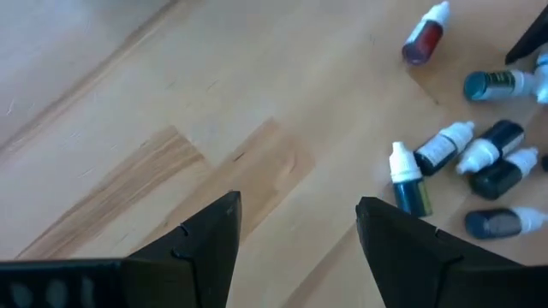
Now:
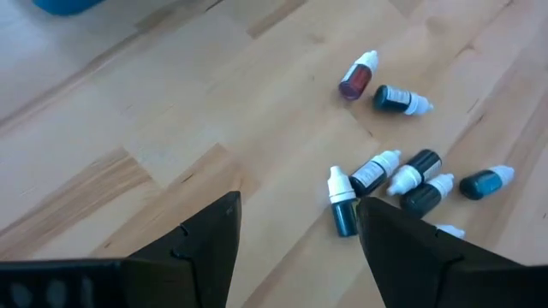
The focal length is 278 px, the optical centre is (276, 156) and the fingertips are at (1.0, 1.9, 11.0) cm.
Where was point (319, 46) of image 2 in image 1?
[381, 1]
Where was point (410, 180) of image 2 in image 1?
[485, 156]
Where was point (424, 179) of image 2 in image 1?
[502, 154]
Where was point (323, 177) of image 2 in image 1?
[384, 153]
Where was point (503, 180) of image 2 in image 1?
out of view
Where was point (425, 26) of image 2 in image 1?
out of view
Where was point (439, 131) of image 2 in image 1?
[521, 97]
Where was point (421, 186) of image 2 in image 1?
[498, 162]
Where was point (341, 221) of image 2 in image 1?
[404, 202]
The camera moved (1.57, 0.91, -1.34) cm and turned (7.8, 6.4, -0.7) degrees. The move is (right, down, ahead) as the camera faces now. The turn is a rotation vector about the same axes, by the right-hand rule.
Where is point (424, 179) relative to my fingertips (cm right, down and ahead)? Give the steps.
Match in image 1: (502, 154)
Lens distortion: small
Without the rotation = (502, 154) rotated by (-7.8, -6.4, 0.7) degrees = (456, 193)
Shift in x = 456 − 424 = 32 px
Pixels from centre = 456 − 276 = 180 px
Depth = (focal length × move right − pixels from centre × move ahead) / shift = (278 × 1.57 − 180 × (-1.34)) / 32 = (436.46 − (-241.2)) / 32 = 677.66 / 32 = 21.2 cm
Right of the camera = (x − centre x) × depth / focal length = (424 − 276) × 21.2 / 278 = 11.3 cm
Down from the camera = (y − centre y) × depth / focal length = (179 − 156) × 21.2 / 278 = 1.8 cm
From the fingertips = (right, down, depth) − fingertips = (11.3, 1.8, 21.2) − (1.0, 1.9, 11.0) = (10.3, -0.1, 10.2) cm
Between the fingers? no
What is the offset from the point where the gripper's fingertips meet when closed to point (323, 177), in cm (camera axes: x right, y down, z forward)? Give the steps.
Match in image 1: (384, 153)
Lens distortion: small
Without the rotation = (384, 153) rotated by (-7.8, -6.4, 0.7) degrees = (350, 192)
Shift in x = 350 − 323 = 27 px
Pixels from centre = 350 − 276 = 74 px
Depth = (focal length × move right − pixels from centre × move ahead) / shift = (278 × 1.57 − 74 × (-1.34)) / 27 = (436.46 − (-99.16)) / 27 = 535.62 / 27 = 19.8 cm
Right of the camera = (x − centre x) × depth / focal length = (323 − 276) × 19.8 / 278 = 3.3 cm
Down from the camera = (y − centre y) × depth / focal length = (177 − 156) × 19.8 / 278 = 1.5 cm
From the fingertips = (right, down, depth) − fingertips = (3.3, 1.5, 19.8) − (1.0, 1.9, 11.0) = (2.3, -0.4, 8.8) cm
Between the fingers? no
